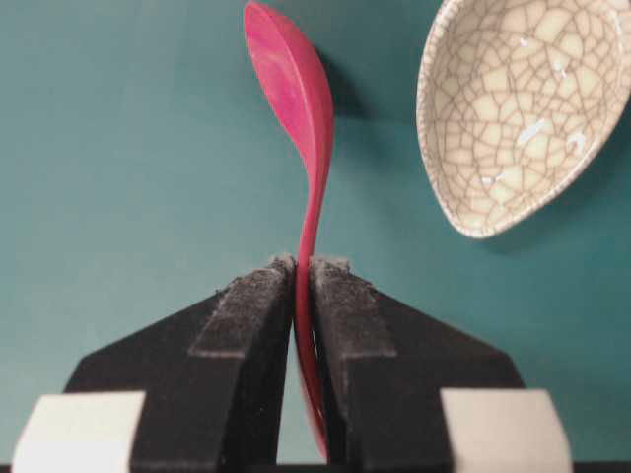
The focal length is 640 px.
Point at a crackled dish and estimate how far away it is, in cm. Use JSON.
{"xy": [522, 108], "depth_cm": 21.1}
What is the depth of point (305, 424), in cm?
25.1
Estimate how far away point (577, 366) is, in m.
0.23
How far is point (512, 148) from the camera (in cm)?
21.3
